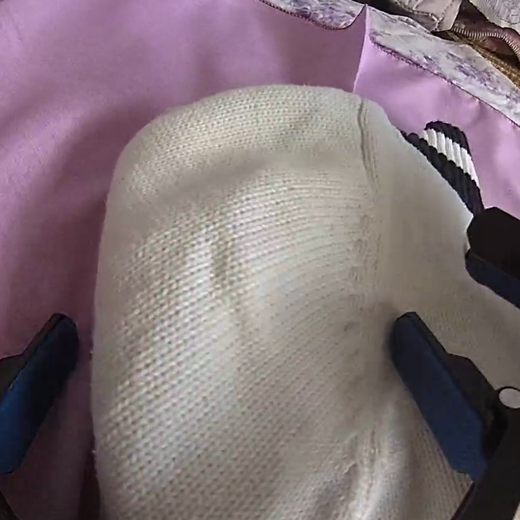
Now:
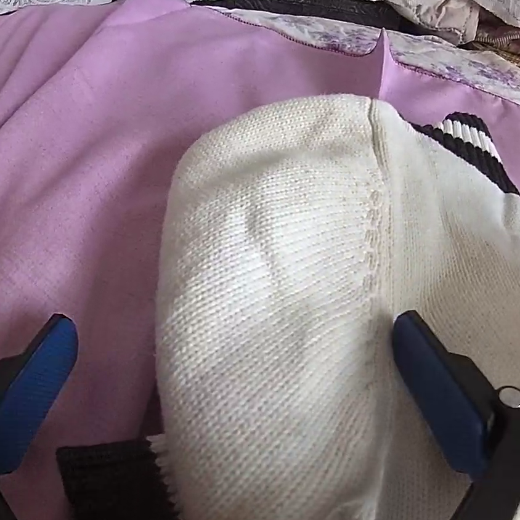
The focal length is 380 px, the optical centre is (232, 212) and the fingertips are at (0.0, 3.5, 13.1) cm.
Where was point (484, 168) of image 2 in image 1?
[464, 191]
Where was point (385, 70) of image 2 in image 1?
[363, 52]
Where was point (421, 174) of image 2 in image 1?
[409, 193]
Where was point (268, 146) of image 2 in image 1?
[237, 143]
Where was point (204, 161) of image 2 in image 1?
[157, 156]
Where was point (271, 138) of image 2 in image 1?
[242, 132]
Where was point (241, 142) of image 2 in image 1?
[204, 134]
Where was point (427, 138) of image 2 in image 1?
[415, 151]
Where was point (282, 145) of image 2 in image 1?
[255, 143]
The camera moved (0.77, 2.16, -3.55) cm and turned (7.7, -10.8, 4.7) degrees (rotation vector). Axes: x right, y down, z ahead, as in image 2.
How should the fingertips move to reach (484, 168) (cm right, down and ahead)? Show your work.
Match in image 1: (464, 191)
Lens distortion: too large to triangulate
Estimated depth: about 17.1 cm
Right of the camera: about 13.5 cm
Down from the camera: about -2.4 cm
From the fingertips = (right, down, depth) - fingertips = (13.5, -2.4, 17.1) - (0.0, 3.5, 13.1) = (13.5, -5.9, 4.0) cm
Between the fingers? no
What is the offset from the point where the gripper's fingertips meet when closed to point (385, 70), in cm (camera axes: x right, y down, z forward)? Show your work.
Match in image 1: (363, 52)
Lens distortion: too large to triangulate
Estimated depth: about 25.6 cm
Right of the camera: about 11.5 cm
Down from the camera: about -10.7 cm
From the fingertips = (right, down, depth) - fingertips = (11.5, -10.7, 25.6) - (0.0, 3.5, 13.1) = (11.5, -14.2, 12.5) cm
Between the fingers? no
